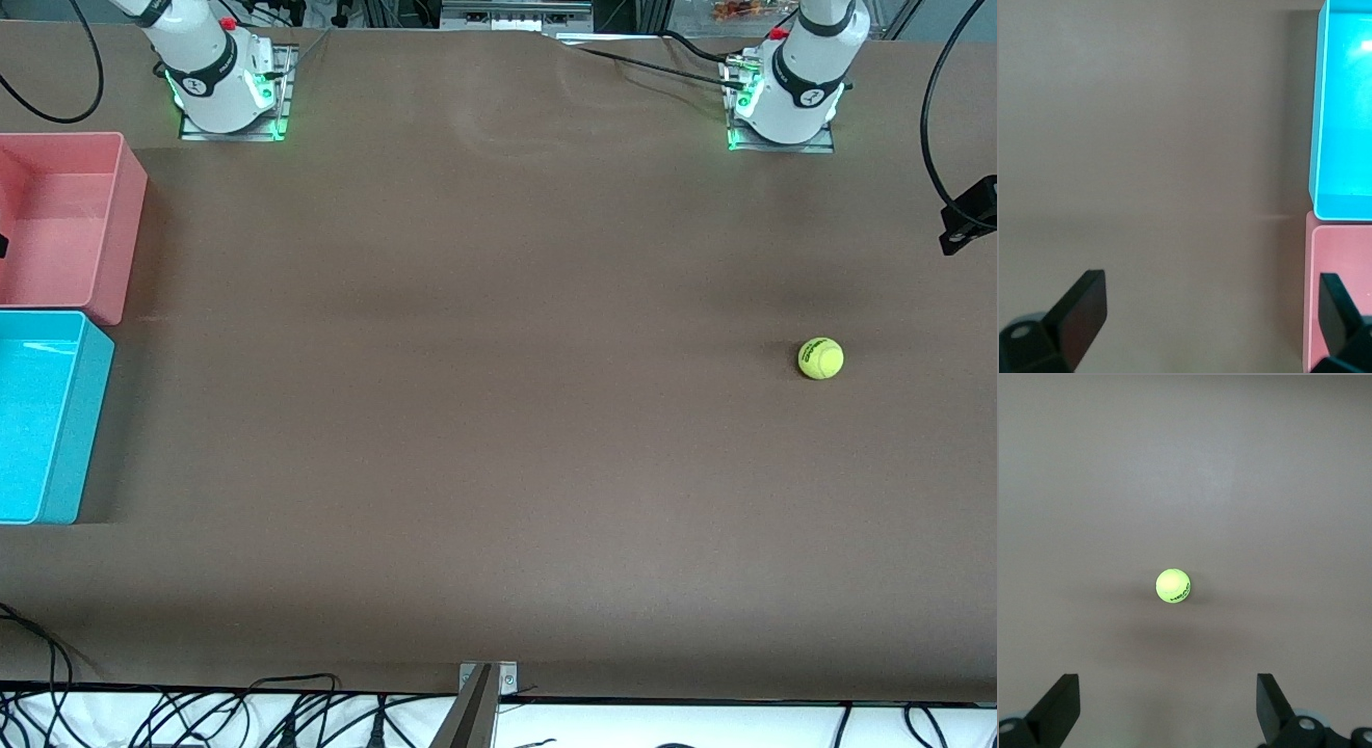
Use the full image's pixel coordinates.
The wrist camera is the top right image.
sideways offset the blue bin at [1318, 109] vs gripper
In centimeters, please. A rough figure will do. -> right 13 centimeters
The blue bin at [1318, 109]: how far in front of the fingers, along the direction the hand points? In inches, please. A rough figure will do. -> approx. 15 inches
